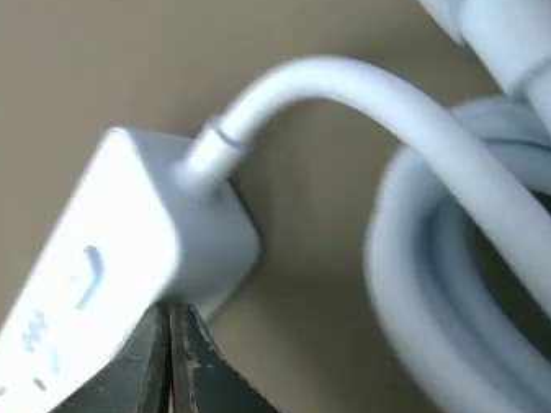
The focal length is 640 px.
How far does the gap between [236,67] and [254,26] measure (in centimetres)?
1.1

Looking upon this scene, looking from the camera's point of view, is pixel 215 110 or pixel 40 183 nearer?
pixel 215 110

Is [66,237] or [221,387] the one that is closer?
[221,387]

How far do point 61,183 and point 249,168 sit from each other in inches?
4.00

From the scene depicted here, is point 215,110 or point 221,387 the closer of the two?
point 221,387

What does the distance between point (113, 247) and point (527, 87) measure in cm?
9.6

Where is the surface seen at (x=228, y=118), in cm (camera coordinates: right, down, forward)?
(-1.0, -1.9, 13.7)

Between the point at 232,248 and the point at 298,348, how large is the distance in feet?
0.088

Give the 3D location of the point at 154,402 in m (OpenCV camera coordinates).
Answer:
(-0.017, 0.027, 0.087)

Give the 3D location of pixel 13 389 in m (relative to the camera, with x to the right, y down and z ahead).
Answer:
(-0.082, 0.058, 0.191)

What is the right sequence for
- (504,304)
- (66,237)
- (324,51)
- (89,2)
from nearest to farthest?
(504,304) → (324,51) → (66,237) → (89,2)

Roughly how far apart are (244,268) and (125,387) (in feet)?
0.211

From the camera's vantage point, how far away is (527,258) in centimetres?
8.6

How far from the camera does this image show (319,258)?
0.463ft

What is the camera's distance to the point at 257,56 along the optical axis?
0.157 m

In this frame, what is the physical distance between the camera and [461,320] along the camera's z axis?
0.105m

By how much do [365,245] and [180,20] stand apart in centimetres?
8.8

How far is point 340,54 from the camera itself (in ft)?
0.455

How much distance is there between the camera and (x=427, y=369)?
3.77 inches

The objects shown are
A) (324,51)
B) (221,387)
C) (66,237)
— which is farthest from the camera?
(66,237)

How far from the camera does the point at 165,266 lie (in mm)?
137

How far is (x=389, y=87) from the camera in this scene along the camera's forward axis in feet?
0.336

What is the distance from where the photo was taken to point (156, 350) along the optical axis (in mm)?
108
